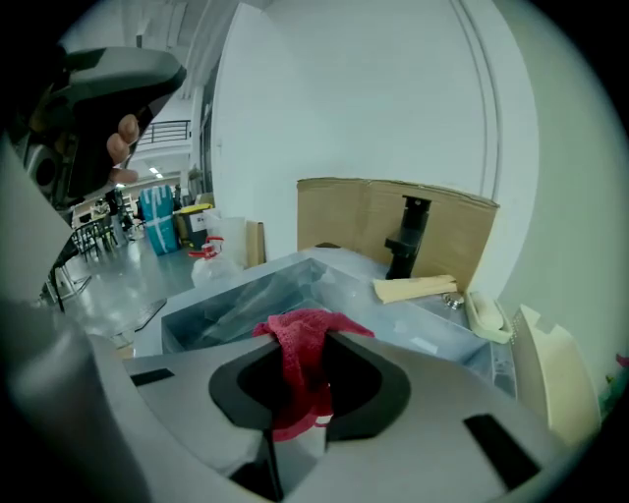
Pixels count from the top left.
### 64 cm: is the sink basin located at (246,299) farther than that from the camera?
no

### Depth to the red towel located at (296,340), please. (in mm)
It's 86 mm away.

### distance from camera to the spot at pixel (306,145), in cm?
About 49.3 cm.

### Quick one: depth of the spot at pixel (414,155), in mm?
About 284 mm.

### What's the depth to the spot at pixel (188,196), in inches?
133.5 in.

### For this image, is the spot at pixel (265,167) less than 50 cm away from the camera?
no

